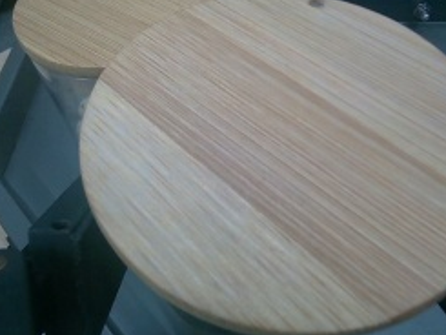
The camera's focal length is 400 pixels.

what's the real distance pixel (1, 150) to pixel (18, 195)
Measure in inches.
1.0 in.
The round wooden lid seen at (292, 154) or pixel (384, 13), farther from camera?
Pixel (384, 13).
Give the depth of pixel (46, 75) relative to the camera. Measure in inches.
4.9 in.
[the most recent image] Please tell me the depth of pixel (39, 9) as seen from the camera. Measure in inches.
5.0 in.
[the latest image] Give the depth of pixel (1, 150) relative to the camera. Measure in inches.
7.6 in.
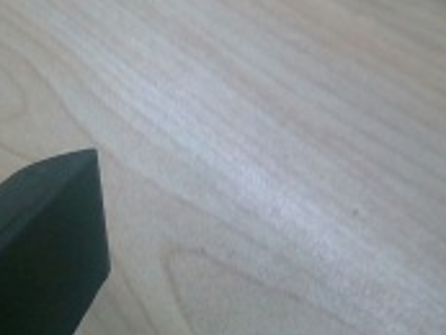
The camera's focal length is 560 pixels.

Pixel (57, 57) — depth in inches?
4.9 in.
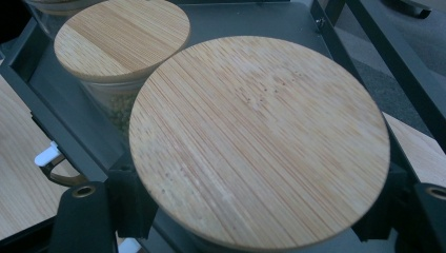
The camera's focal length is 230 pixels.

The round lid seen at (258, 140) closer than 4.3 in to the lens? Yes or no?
Yes.
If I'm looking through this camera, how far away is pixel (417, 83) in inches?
5.4 in.
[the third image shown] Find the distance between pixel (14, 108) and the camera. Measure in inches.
13.3 in.
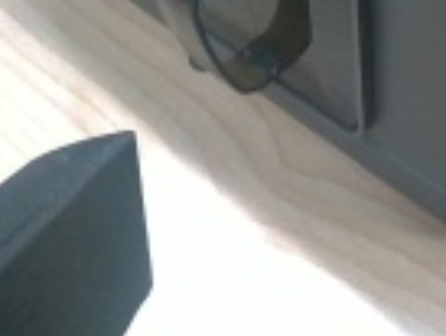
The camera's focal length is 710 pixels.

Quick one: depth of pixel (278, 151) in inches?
10.2 in.
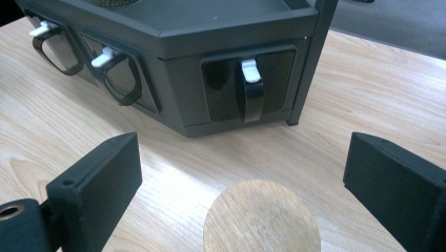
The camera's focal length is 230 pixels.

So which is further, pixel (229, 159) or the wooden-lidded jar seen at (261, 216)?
Pixel (229, 159).
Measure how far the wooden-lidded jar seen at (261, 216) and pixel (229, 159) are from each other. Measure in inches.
4.9 in.
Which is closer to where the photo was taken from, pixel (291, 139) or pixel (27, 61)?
Pixel (291, 139).
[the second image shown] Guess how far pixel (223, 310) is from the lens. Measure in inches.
3.8 in.
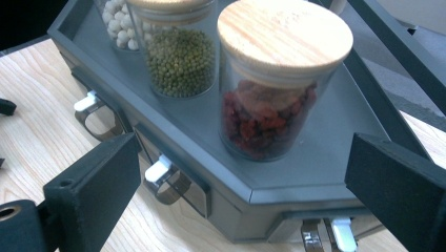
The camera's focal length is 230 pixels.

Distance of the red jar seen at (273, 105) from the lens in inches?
4.6 in.
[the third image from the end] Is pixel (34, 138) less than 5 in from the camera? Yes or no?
No.
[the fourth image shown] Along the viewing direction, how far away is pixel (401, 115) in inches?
7.5 in.
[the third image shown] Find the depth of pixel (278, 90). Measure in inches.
2.4 in.
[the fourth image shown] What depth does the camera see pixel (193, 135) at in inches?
10.6 in.
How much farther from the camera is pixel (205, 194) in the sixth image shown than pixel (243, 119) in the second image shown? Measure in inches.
1.9 in.
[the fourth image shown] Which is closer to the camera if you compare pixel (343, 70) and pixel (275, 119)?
Pixel (343, 70).
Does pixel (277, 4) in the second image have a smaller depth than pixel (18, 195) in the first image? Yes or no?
Yes.
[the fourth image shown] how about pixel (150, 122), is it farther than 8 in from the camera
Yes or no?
Yes.
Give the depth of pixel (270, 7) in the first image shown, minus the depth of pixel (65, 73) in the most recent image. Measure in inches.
-12.6 in.
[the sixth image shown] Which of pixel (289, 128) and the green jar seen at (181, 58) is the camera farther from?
The green jar seen at (181, 58).
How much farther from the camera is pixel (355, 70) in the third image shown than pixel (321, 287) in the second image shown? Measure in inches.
3.8 in.
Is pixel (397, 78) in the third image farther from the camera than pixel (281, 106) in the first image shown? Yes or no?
Yes.
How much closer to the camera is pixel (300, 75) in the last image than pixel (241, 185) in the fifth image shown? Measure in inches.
2.0 in.
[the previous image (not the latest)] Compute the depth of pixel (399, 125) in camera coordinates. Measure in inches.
11.0 in.
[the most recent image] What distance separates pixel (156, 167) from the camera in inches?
7.0 in.
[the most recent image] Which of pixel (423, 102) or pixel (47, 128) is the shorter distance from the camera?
Pixel (47, 128).
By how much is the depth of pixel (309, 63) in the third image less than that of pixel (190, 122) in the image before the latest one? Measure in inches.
7.1 in.
